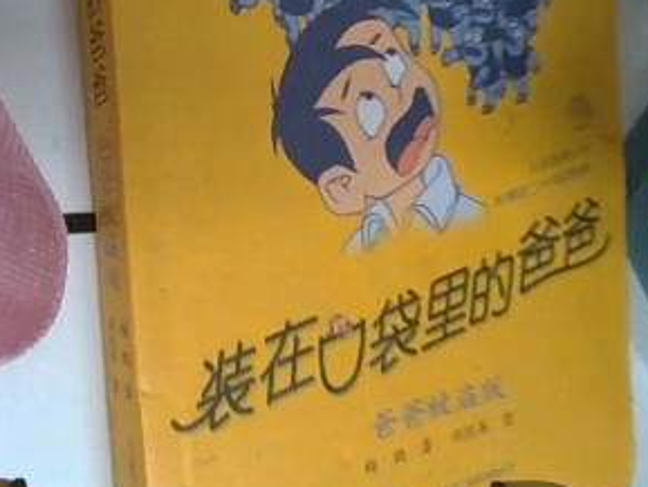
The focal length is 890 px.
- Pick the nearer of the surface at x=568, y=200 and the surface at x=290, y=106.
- the surface at x=290, y=106
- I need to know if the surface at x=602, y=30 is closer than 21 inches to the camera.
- yep
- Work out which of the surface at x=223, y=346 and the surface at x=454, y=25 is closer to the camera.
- the surface at x=223, y=346
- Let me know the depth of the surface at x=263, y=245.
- 6.8 inches
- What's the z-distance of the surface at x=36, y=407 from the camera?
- 6.3 inches
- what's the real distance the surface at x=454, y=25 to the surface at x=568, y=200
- 2.2 inches
